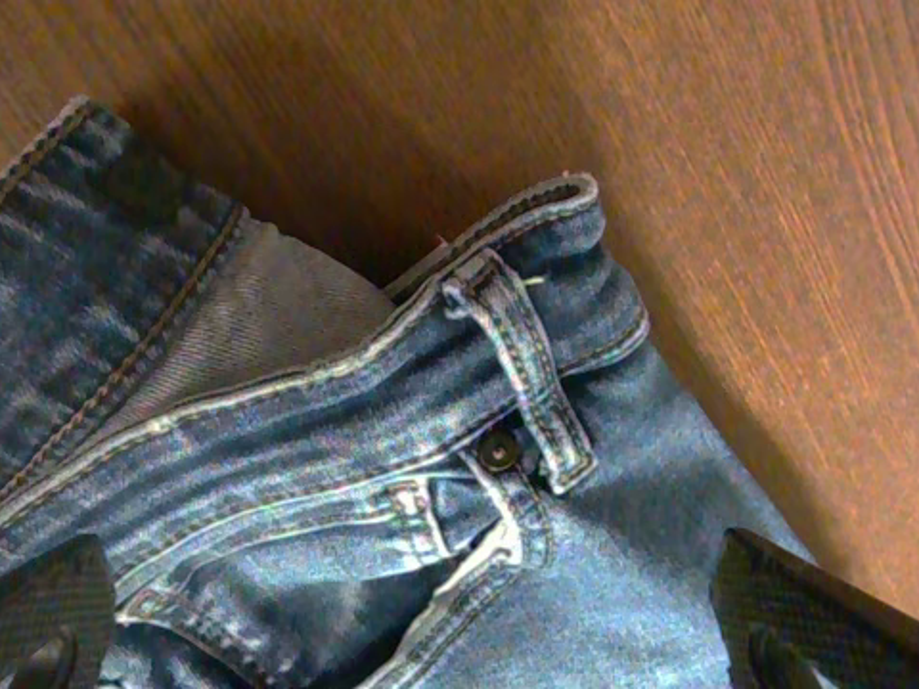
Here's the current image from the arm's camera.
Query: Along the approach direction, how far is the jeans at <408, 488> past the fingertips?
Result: Looks like 0.043m.
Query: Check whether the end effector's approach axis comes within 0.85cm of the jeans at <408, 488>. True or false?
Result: false
